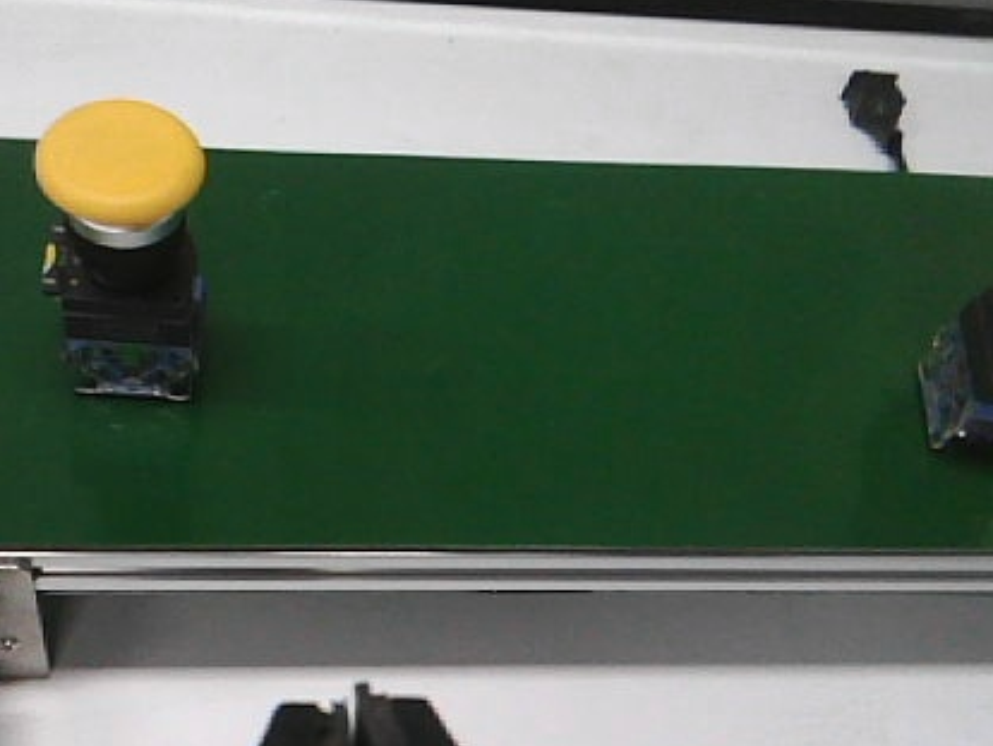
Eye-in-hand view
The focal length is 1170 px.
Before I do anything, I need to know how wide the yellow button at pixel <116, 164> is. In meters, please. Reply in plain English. Measured across, the yellow button at pixel <116, 164> comes to 0.037 meters.
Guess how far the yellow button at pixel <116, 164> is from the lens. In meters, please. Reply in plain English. The camera is separated from the yellow button at pixel <116, 164> by 0.262 meters.
